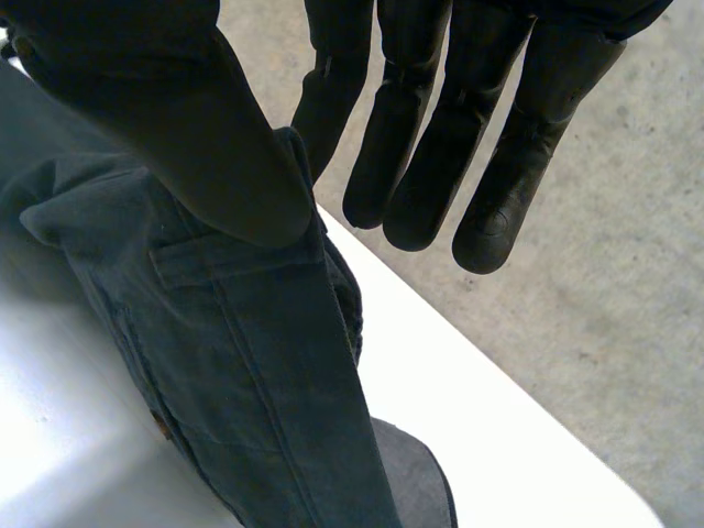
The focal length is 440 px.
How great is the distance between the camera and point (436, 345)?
25.65 inches

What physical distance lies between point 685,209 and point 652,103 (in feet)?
0.495

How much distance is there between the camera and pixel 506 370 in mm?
716

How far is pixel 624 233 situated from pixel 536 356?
0.229m

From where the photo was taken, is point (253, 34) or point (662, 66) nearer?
point (662, 66)

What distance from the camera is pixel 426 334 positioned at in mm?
658

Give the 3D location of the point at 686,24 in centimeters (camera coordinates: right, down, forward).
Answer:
(43.8, -30.5, 55.7)

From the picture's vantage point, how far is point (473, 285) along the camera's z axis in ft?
2.359

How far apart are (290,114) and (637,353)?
695 mm

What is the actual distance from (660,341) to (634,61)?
0.396m

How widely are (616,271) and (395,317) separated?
331 mm

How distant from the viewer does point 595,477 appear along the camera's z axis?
2.039 feet

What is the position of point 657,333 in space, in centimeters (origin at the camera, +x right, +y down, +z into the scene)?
(44.8, 10.6, 62.2)

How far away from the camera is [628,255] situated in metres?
0.622

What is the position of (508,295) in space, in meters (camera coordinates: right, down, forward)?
(0.259, 0.056, 0.698)

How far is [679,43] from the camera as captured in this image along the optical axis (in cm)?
56.3

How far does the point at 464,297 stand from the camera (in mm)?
728

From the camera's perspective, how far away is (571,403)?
68.5 centimetres

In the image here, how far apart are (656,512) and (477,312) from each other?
39.7 centimetres
